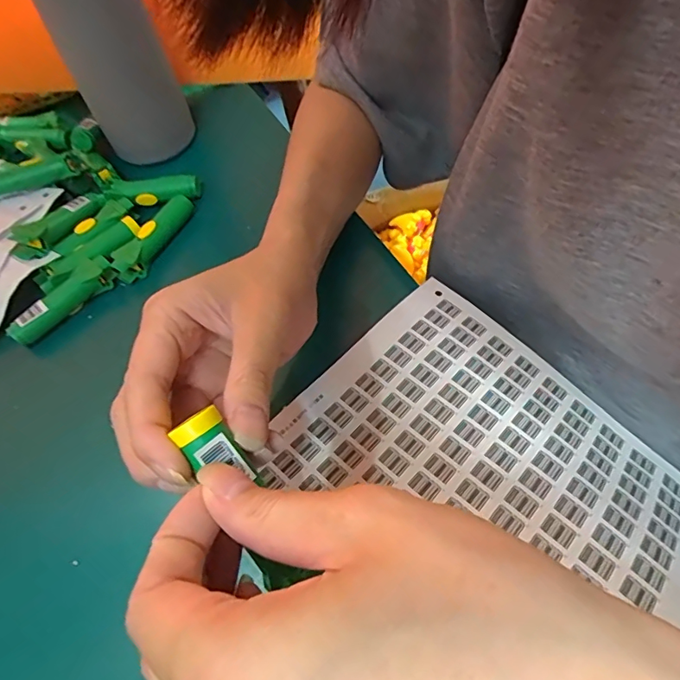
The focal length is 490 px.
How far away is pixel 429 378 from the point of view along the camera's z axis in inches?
11.14

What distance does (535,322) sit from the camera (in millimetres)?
321

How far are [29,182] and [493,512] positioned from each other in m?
0.41

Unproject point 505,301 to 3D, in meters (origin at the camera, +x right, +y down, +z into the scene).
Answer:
(0.113, -0.026, 0.331)

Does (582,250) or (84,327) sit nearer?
(582,250)

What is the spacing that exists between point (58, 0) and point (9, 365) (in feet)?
0.79

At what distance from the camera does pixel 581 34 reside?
17.5 cm

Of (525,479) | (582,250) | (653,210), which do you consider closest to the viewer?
(653,210)

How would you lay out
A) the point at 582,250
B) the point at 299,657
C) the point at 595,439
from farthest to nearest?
the point at 595,439 → the point at 582,250 → the point at 299,657

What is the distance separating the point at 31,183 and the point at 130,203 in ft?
0.27

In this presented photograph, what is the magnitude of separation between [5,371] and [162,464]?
0.789 ft

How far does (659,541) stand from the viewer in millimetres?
236

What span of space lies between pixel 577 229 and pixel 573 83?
61 millimetres

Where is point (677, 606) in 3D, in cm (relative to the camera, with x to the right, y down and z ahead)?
(15.1, 11.9, 21.5)

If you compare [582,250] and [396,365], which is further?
[396,365]

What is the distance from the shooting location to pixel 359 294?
1.166ft

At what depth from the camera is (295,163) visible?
0.32 m

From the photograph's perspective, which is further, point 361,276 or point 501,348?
point 361,276

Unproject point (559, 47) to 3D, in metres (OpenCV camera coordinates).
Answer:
(0.081, -0.108, 0.179)

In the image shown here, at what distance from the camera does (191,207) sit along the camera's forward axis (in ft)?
1.26

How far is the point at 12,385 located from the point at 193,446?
23.6 cm

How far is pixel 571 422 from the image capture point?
0.904ft

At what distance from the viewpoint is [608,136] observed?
193 millimetres
